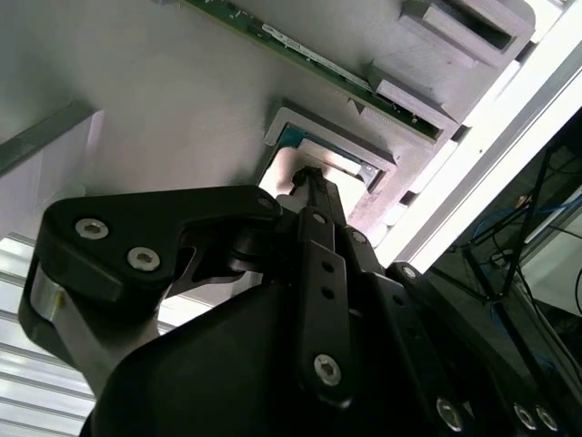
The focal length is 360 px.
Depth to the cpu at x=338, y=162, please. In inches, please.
6 in.
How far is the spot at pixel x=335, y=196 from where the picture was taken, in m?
0.15 m.
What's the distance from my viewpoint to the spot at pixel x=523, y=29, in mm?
116 mm.
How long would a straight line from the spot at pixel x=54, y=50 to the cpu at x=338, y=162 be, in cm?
12 cm.
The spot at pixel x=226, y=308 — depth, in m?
0.08 m.
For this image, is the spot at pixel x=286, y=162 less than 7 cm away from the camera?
No.
